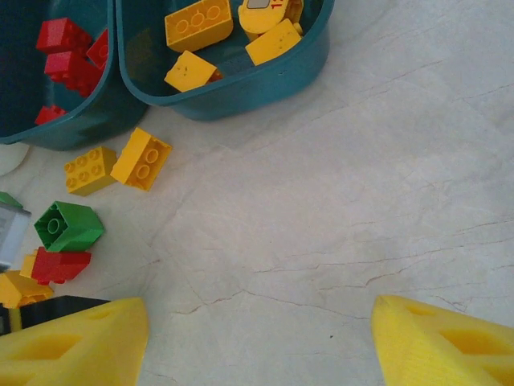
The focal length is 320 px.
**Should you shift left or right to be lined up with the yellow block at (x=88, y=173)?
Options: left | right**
left

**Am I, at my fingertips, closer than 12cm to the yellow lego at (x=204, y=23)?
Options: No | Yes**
No

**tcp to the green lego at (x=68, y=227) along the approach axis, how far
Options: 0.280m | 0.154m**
0.154m

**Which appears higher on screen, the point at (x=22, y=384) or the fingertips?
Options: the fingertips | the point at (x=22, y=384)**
the fingertips

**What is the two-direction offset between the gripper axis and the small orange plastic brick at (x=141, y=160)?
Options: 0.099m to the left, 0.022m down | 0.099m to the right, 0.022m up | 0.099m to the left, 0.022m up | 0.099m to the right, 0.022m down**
0.099m to the left, 0.022m down

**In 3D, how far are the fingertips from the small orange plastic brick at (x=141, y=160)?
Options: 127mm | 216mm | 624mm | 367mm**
216mm

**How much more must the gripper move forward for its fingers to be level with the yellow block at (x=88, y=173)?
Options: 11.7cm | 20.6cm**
20.6cm

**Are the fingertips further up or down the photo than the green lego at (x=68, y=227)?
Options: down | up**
down

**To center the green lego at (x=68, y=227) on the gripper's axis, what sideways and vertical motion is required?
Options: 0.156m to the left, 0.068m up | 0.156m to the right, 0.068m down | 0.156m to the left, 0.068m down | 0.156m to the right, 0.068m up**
0.156m to the left, 0.068m down

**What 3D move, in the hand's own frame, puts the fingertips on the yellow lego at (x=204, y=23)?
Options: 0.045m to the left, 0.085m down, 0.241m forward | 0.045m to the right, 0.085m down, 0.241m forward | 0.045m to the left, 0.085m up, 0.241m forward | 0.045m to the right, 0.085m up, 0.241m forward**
0.045m to the left, 0.085m up, 0.241m forward

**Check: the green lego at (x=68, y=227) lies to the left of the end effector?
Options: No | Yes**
Yes

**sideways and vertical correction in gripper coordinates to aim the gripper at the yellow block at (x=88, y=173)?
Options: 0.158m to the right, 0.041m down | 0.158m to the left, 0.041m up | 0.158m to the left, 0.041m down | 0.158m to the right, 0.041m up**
0.158m to the left, 0.041m down

